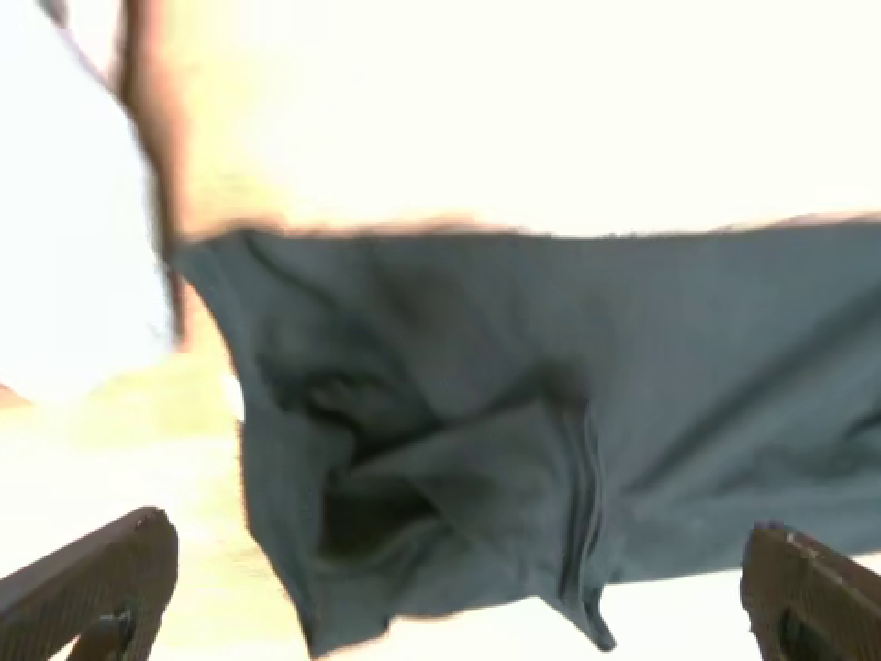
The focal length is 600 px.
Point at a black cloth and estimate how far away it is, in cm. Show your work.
Location: (544, 406)
Endpoints: (613, 239), (619, 581)
Size in the image = sqrt((619 - 613)**2 + (581 - 239)**2) = 342 px
Physical size ~ 19.9 cm
Distance from the camera = focal length * physical size / size in the image = 600 * 19.9 / 342 = 34.9 cm
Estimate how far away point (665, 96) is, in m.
0.305
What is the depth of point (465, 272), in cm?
32.7
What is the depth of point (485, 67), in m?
0.308
